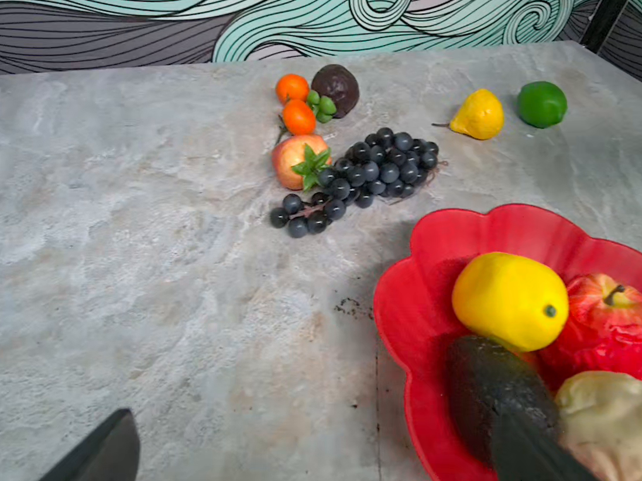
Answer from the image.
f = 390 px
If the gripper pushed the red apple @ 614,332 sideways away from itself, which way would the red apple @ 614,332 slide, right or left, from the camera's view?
Right
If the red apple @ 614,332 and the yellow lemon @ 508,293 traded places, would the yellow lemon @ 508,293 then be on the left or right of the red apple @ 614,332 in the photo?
Right
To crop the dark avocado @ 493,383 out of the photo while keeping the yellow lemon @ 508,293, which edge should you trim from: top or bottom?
Bottom
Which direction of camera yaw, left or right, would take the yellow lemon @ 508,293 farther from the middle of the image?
Left
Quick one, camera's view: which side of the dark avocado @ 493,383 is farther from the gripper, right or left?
Right
